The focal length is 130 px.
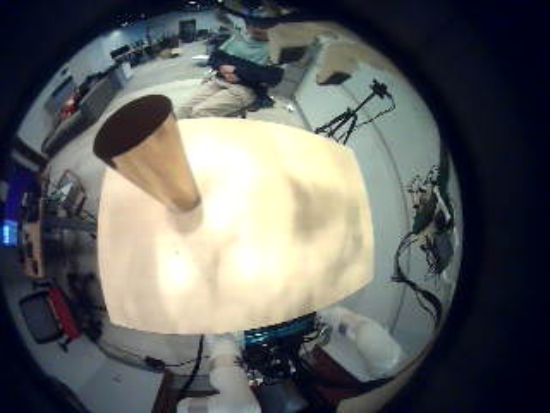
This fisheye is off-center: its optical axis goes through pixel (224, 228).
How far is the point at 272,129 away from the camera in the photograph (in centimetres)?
42.0

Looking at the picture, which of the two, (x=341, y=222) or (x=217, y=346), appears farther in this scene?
(x=341, y=222)

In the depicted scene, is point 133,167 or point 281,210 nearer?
point 133,167

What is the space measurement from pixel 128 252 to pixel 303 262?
0.560m

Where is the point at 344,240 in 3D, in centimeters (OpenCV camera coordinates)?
(48.8, 4.5, 41.4)

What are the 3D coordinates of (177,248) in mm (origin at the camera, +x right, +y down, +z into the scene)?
(-139, 55, 346)

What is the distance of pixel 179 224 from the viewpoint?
1.157 ft

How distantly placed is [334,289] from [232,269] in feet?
1.431

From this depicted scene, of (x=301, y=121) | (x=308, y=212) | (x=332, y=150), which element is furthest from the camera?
(x=301, y=121)

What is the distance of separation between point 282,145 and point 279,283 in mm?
499

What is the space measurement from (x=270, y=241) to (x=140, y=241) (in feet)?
1.288

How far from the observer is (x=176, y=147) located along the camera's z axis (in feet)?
0.445

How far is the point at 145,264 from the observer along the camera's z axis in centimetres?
33.1

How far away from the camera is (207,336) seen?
1.213 ft

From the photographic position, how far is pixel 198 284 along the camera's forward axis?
343 mm

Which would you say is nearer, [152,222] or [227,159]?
[152,222]

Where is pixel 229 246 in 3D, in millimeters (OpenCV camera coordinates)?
(6, 51, 362)

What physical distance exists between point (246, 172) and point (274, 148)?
163mm

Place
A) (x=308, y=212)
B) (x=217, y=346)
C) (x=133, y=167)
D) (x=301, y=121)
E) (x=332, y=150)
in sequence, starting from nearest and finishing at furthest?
(x=133, y=167) → (x=217, y=346) → (x=308, y=212) → (x=332, y=150) → (x=301, y=121)

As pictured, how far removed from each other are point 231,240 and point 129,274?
1.089 feet

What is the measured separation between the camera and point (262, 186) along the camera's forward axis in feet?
1.279

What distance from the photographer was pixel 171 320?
322mm

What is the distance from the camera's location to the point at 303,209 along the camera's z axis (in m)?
0.400
